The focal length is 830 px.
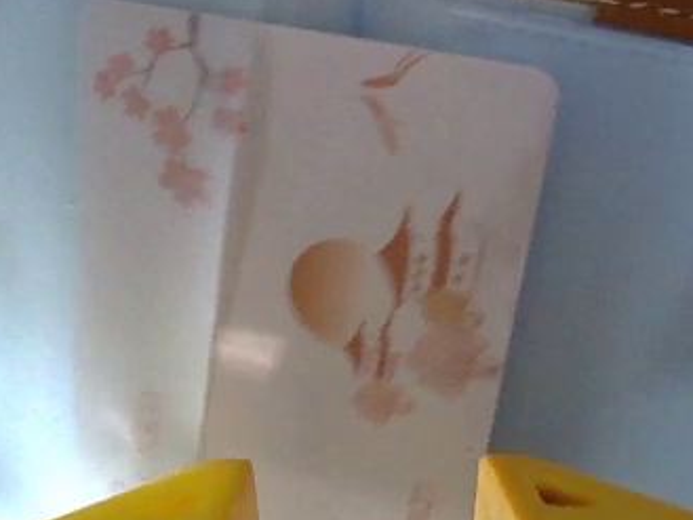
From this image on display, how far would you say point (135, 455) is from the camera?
115mm

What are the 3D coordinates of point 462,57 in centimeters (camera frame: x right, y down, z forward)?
(1.2, -2.1, 8.4)

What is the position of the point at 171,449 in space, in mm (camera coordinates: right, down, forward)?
(-23, 25, 112)

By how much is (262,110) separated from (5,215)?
4.4cm

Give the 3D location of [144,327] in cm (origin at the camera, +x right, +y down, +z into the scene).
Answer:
(-2.6, 0.8, 10.6)

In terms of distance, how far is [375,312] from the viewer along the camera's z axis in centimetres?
9.5

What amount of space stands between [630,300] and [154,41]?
0.196ft

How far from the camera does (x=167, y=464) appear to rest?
11.3 centimetres

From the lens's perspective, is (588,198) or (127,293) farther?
(127,293)

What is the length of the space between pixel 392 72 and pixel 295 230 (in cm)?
2.1

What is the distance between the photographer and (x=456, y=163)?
8.6cm

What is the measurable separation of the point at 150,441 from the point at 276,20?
0.192 feet

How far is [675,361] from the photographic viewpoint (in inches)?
3.42

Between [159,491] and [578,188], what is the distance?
0.172 feet

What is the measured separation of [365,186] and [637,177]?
2.8 centimetres

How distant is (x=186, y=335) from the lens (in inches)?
4.11

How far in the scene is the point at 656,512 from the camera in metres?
0.077

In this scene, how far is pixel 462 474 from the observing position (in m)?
0.100

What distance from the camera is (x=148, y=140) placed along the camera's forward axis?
0.319ft
